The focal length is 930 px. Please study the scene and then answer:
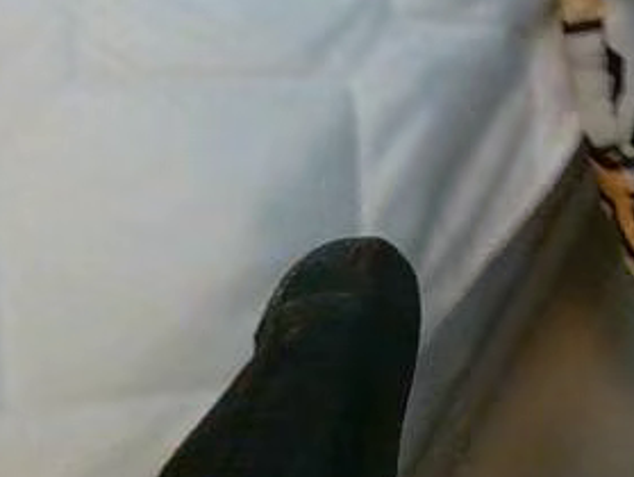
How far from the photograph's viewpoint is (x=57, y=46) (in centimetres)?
32.8

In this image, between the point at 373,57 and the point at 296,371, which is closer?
the point at 296,371

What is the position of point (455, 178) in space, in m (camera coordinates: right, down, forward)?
(0.055, -0.023, 0.357)

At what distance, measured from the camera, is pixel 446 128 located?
351mm

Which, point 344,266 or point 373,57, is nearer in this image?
point 344,266

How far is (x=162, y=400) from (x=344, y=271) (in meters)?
0.22

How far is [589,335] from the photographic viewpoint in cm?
86.5

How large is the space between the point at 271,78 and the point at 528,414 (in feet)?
2.01

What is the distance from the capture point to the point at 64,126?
318mm

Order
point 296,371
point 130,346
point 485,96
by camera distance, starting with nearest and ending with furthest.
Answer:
point 296,371 → point 130,346 → point 485,96

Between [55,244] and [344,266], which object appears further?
[55,244]

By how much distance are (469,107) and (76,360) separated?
0.17 meters

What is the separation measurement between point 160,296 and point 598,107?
20.4 cm

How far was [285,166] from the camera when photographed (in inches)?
12.67

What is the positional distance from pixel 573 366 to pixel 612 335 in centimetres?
4.9

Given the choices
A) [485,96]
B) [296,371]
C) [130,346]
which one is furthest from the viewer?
[485,96]

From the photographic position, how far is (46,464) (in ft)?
0.96

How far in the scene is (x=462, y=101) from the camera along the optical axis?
0.35m

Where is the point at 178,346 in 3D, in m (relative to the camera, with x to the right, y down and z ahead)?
(-0.043, 0.035, 0.307)

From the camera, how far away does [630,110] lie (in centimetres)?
38.4

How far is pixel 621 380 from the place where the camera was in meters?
0.85

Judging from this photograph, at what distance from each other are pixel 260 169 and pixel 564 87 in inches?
5.95

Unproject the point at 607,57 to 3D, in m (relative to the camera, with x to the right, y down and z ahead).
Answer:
(0.124, -0.077, 0.376)
